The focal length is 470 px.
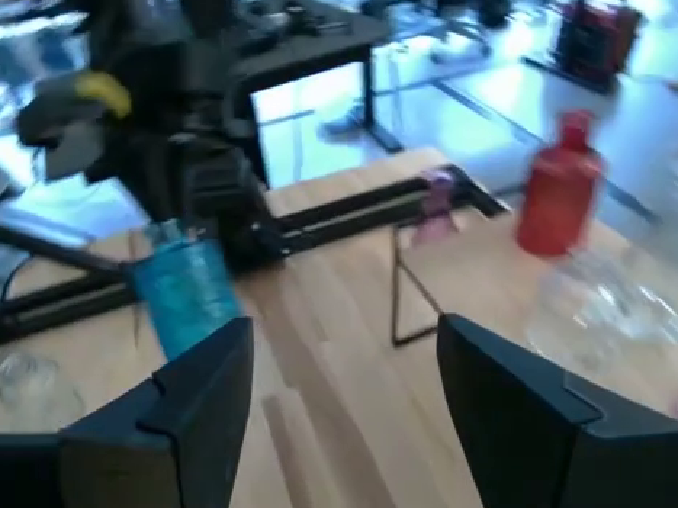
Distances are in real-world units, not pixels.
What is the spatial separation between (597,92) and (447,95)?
2.874 ft

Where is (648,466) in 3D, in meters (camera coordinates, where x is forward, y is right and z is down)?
(0.052, 0.033, 0.023)

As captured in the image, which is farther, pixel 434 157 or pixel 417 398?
pixel 434 157

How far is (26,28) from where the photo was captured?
2.495 meters

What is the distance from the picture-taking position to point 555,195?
1.336 ft

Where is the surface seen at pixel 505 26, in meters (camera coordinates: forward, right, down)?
(3.857, 1.323, -1.814)

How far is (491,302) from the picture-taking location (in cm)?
41.1

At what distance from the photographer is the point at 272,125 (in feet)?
10.148

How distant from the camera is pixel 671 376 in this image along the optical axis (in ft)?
1.137

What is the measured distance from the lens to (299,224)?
737 mm

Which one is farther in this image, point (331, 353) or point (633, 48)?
point (633, 48)

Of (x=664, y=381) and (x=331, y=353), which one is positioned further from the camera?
(x=331, y=353)

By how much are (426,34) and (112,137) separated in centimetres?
387.4

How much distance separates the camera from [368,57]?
105.4 cm

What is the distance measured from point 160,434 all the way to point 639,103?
3.364 meters

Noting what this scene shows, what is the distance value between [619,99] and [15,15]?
347.4cm

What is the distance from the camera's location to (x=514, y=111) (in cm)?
290.4

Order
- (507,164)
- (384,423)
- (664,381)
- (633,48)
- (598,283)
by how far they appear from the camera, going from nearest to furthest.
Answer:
(664,381) < (598,283) < (384,423) < (507,164) < (633,48)

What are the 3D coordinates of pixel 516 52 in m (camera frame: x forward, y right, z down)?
(3.535, 1.284, -1.468)

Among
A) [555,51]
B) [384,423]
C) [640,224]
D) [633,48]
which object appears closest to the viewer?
[384,423]

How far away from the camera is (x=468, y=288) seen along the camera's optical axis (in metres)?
0.426

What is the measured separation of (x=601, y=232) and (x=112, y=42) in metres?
0.456

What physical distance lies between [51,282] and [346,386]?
473 mm
